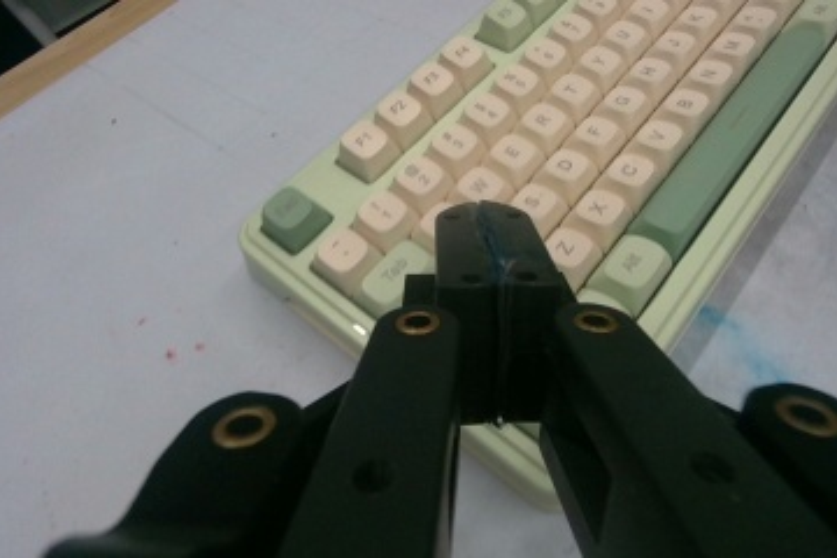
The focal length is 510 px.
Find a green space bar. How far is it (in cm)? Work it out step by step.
Position in the image: (677, 208)
Endpoints: (712, 119), (753, 149)
Size in the image = sqrt((753 - 712)^2 + (149 - 119)^2) = 51 px
Actual size ≈ 1.7 cm
Distance from the camera = focal length * actual size / size in the image = 510 * 1.7 / 51 = 17.0 cm
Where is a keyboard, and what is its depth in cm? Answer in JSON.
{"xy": [619, 115], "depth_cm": 18.1}
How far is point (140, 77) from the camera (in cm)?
30.1
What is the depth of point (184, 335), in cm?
19.8
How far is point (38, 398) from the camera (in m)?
0.19
